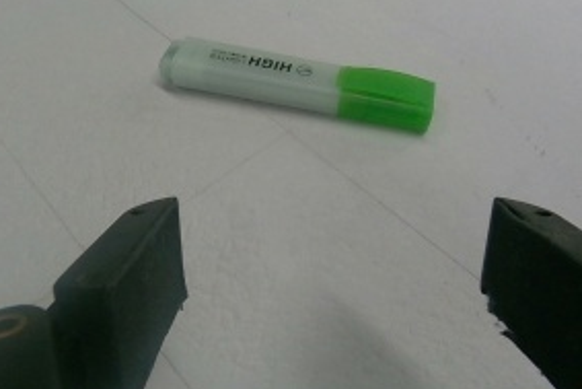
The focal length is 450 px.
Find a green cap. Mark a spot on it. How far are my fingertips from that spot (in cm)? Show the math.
Where the fingertips would meet: at (328, 227), depth ~ 11.2 cm
Green cap: at (385, 97), depth ~ 18.7 cm
Ahead = object depth - fingertip depth = 18.7 - 11.2 = 7.5 cm
Right of the fingertips ~ 3.0 cm
Down from the fingertips ~ -5.0 cm
Distance = sqrt(ahead**2 + right**2 + down**2) = sqrt(7.5**2 + 3.0**2 + (-5.0)**2) = 9.5 cm
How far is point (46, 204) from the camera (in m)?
0.169
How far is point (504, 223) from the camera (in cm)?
9.2
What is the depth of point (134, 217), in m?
0.089
